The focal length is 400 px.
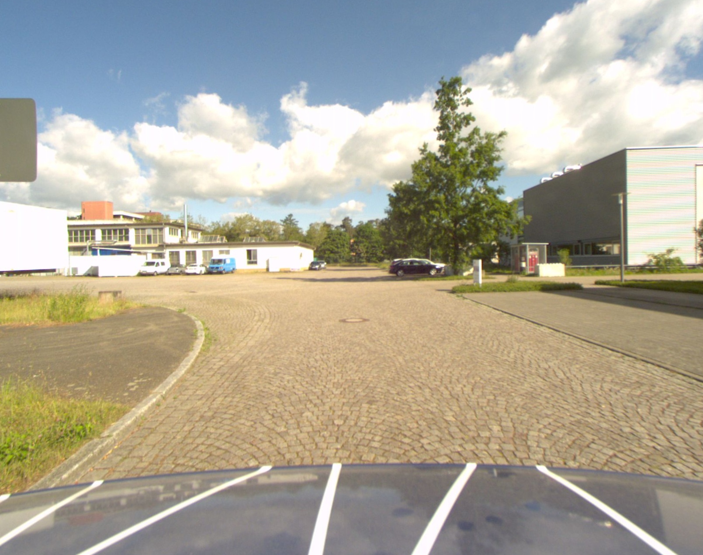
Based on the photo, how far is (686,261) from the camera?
85.6ft

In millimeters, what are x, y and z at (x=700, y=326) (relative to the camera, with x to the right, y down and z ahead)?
(7046, 994, 8373)

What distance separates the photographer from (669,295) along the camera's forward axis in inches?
540

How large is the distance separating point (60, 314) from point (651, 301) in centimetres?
1671

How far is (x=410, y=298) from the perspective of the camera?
15903mm

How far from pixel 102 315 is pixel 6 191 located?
9.16 meters

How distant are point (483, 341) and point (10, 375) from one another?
7.73 metres

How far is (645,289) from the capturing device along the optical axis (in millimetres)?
16283

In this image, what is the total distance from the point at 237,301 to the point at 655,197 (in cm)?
2868

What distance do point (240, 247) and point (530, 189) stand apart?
37.3 m

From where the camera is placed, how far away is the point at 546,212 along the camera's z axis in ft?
131

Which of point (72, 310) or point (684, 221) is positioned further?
point (684, 221)

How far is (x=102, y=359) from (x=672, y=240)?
34027mm

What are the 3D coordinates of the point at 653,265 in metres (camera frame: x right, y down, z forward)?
(19.61, -0.84, 26.68)

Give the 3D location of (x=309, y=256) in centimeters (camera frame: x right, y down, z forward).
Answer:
(-758, -375, 7008)

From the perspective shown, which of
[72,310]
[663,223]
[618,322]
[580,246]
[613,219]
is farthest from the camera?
[580,246]

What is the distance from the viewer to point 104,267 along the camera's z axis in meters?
48.6

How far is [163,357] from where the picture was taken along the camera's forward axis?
6737 millimetres

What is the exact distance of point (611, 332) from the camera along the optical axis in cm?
826

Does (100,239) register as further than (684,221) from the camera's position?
Yes

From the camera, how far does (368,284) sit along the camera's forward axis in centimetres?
2467

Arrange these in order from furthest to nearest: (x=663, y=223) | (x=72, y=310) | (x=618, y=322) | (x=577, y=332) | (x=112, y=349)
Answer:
1. (x=663, y=223)
2. (x=72, y=310)
3. (x=618, y=322)
4. (x=577, y=332)
5. (x=112, y=349)

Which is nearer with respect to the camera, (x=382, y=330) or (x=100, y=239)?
(x=382, y=330)
